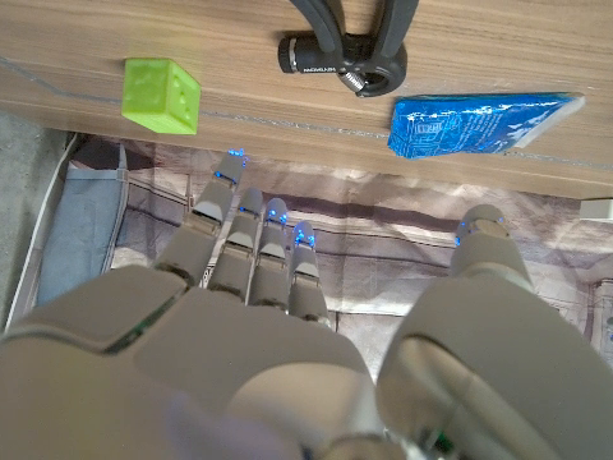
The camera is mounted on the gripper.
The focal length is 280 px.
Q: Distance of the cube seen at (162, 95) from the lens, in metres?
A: That's 0.284 metres.
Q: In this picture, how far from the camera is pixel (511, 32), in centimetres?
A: Its depth is about 20.0 centimetres.
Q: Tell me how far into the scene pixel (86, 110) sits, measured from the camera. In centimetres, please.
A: Looks like 47.7 centimetres.
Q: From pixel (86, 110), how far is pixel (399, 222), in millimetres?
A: My estimate is 653 millimetres.
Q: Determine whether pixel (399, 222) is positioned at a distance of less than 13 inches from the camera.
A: no
